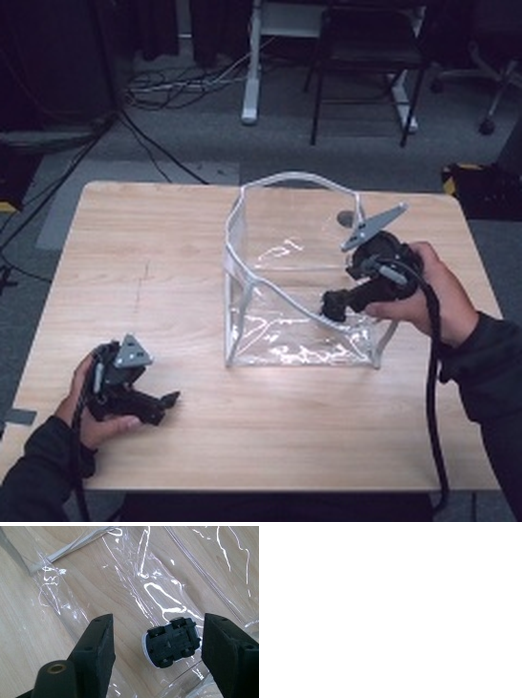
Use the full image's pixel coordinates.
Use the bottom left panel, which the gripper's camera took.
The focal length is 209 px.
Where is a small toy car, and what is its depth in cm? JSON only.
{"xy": [173, 643], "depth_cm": 21.6}
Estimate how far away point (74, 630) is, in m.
0.25
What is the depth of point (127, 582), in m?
0.27
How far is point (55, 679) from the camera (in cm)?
6.2
